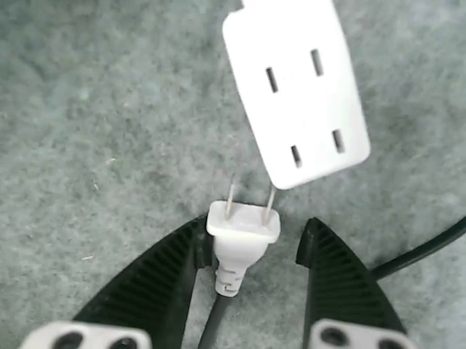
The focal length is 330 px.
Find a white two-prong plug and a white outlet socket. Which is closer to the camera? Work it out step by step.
White two-prong plug: at (243, 222), depth ≈ 11.0 cm
White outlet socket: at (295, 90), depth ≈ 8.6 cm
Compare the depths: 8.6 < 11.0
Answer: white outlet socket
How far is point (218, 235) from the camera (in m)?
0.108
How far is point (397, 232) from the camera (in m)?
0.128
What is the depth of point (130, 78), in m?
0.100
